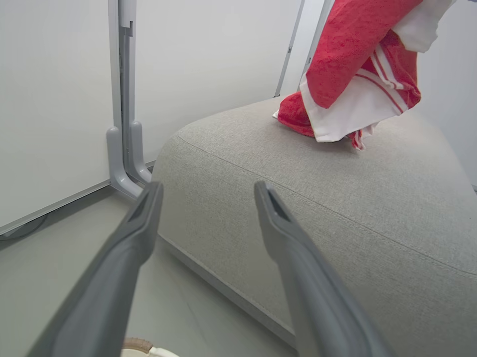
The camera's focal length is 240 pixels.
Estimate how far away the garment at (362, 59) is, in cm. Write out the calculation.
Actual span ≈ 15.3 cm
Opposite edges: (320, 37), (418, 88)
Span in pixels = sqrt((418 - 320)^2 + (88 - 37)^2) = 110 px
Depth = focal length * actual span / span in pixels = 240 * 15.3 / 110 = 33.4 cm
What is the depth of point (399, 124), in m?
0.618
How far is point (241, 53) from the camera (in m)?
1.014
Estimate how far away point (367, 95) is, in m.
0.356
